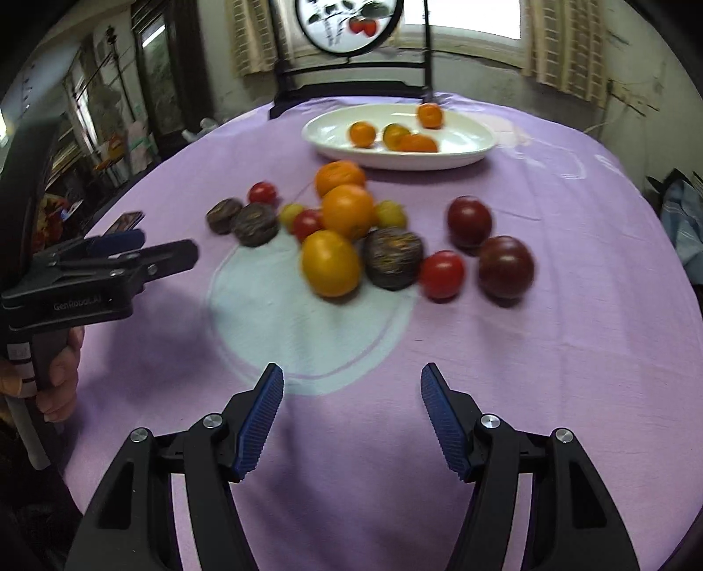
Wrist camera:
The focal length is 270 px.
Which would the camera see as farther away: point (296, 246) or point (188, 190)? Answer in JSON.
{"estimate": "point (188, 190)"}
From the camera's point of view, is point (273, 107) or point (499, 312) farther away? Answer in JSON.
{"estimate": "point (273, 107)"}
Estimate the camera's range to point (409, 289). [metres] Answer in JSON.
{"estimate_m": 0.17}
